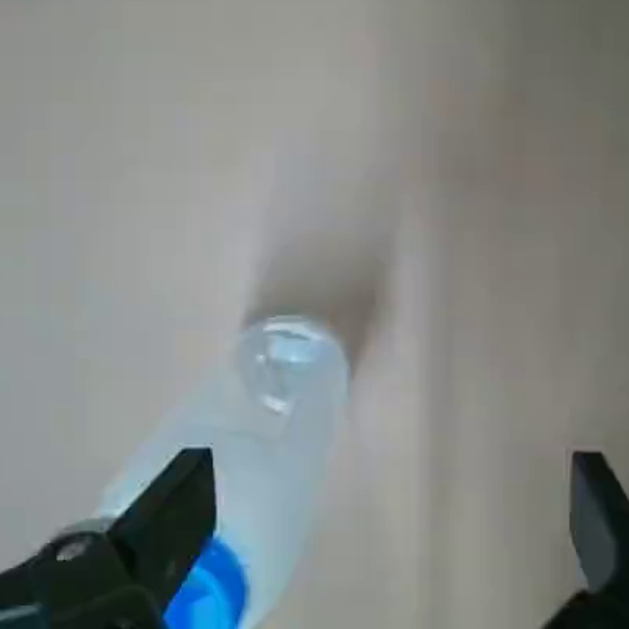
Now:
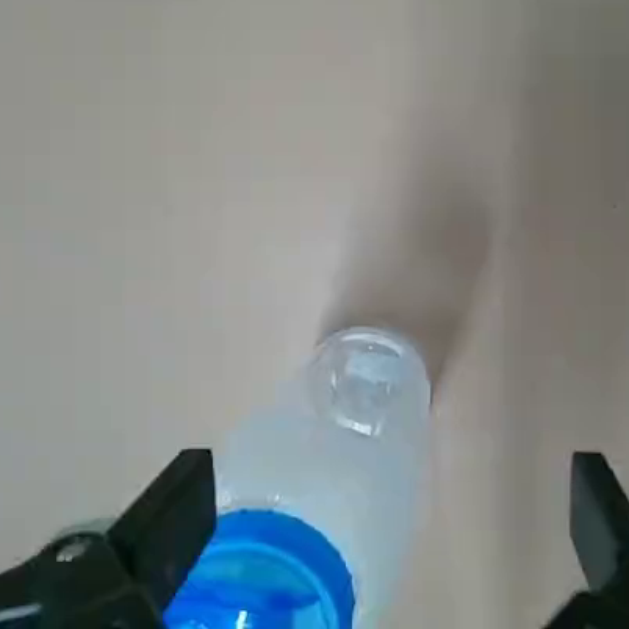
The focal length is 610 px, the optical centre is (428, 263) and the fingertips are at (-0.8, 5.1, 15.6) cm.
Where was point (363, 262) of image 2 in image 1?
[278, 255]
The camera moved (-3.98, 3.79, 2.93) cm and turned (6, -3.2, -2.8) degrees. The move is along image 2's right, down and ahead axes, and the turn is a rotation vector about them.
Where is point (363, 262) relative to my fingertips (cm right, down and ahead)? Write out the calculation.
In image 1: (278, 255)
Lens distortion: small
Without the rotation = (278, 255) rotated by (-6, 3.2, 2.8) degrees = (312, 312)
Disparity in x = 312 - 363 = -51 px
Pixels from centre = 312 - 428 = -116 px
Depth = (focal length × move right - pixels from centre × move ahead) / disparity = (610 × (-3.98) - (-116) × 2.93) / (-51) = (-2427.8 - (-339.88)) / (-51) = -2087.92 / (-51) = 40.9 cm
Right of the camera = (x - centre x) × depth / focal length = (363 - 428) × 40.9 / 610 = -4.4 cm
Down from the camera = (y - centre y) × depth / focal length = (262 - 263) × 40.9 / 610 = -0.1 cm
Offset = (right, down, depth) - fingertips = (-4.4, -0.1, 40.9) - (-0.8, 5.1, 15.6) = (-3.6, -5.2, 25.3) cm
Would closing now pinch that exact spot? no
